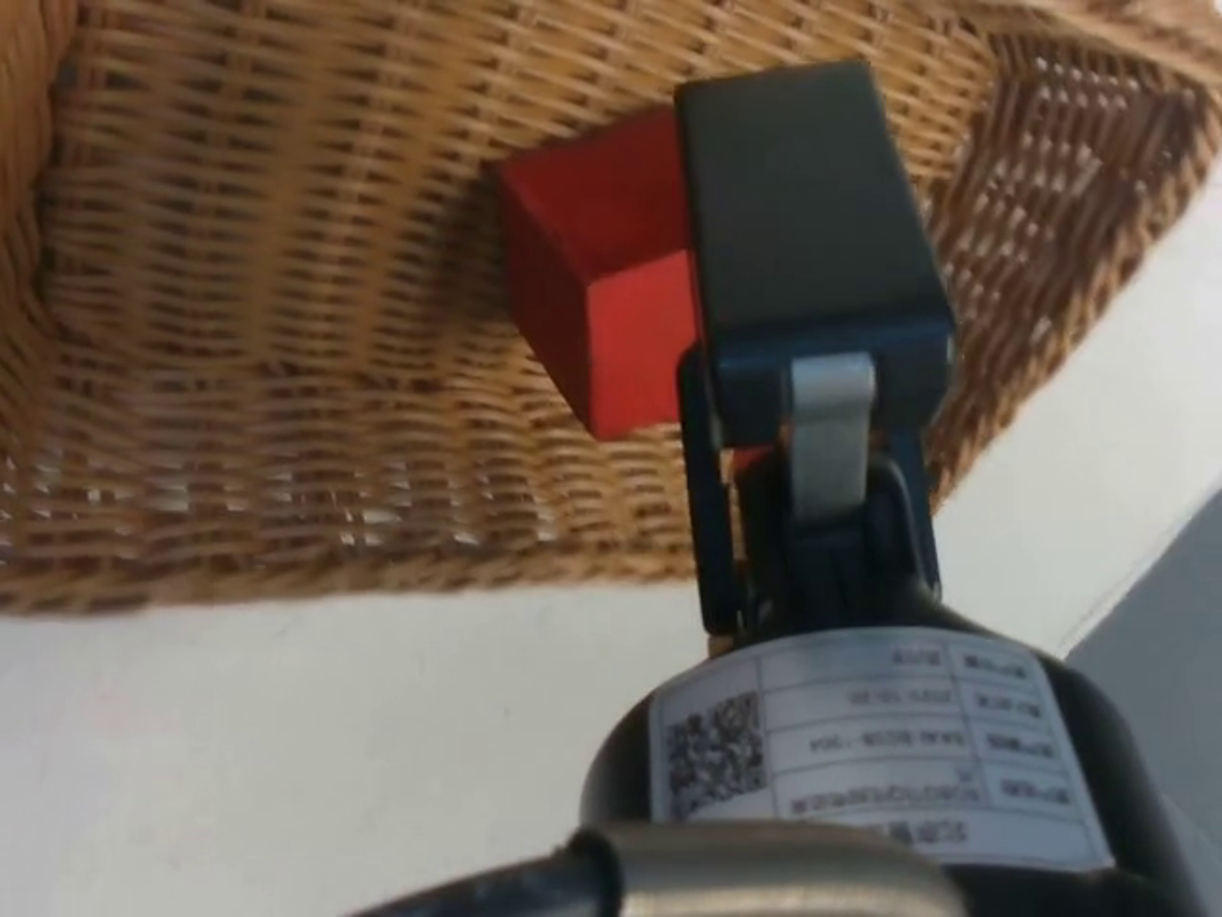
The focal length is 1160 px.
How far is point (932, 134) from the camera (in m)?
0.33
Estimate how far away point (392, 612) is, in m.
0.39
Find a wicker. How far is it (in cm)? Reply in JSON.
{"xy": [249, 289], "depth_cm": 26.0}
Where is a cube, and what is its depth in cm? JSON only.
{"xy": [583, 258], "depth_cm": 23.9}
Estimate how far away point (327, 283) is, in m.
0.27
